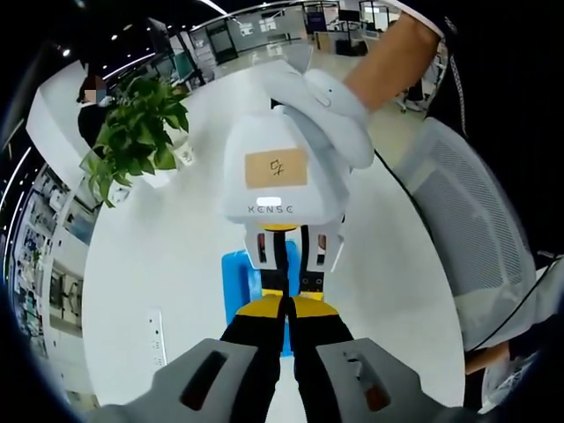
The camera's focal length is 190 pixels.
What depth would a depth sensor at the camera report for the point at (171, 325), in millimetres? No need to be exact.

roughly 278 millimetres

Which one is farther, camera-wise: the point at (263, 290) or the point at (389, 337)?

the point at (389, 337)

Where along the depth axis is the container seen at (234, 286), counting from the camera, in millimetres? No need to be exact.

roughly 285 millimetres

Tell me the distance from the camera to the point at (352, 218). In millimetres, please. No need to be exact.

roughly 331 millimetres

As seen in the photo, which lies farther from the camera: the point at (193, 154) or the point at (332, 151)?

the point at (193, 154)

